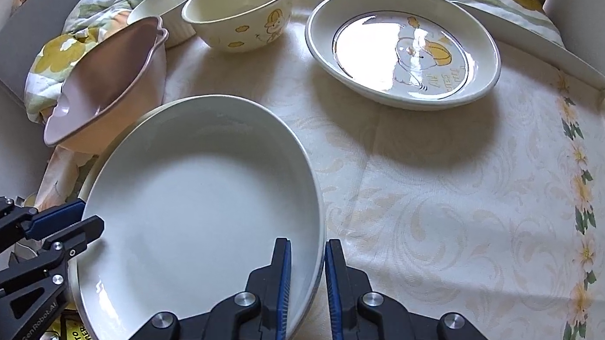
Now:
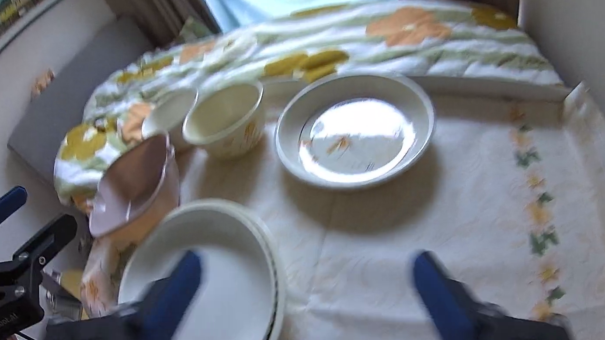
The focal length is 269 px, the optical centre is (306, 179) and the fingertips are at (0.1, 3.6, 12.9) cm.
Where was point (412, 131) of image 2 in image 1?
[472, 64]
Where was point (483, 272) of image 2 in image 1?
[538, 237]
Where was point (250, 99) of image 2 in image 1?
out of view
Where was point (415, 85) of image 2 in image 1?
[474, 18]
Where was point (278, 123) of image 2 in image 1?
[309, 19]
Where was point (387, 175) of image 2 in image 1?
[447, 102]
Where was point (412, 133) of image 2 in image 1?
[471, 66]
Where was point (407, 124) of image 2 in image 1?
[465, 55]
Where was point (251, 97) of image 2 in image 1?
out of view
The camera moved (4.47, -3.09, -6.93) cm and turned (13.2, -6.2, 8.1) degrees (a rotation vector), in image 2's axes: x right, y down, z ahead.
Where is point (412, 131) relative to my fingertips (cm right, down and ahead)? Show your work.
In image 1: (472, 64)
Lens distortion: too large to triangulate
Estimated depth ≈ 28.2 cm
Right of the camera ≈ 12.0 cm
Down from the camera ≈ -5.5 cm
Offset = (right, down, depth) - fingertips = (12.0, -5.5, 28.2) - (0.1, 3.6, 12.9) = (11.9, -9.1, 15.3) cm
Between the fingers? no
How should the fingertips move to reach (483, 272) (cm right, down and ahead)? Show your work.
In image 1: (538, 237)
Lens distortion: too large to triangulate
Estimated depth ≈ 17.9 cm
Right of the camera ≈ 14.9 cm
Down from the camera ≈ 7.7 cm
Offset = (right, down, depth) - fingertips = (14.9, 7.7, 17.9) - (0.1, 3.6, 12.9) = (14.8, 4.1, 5.0) cm
Between the fingers? no
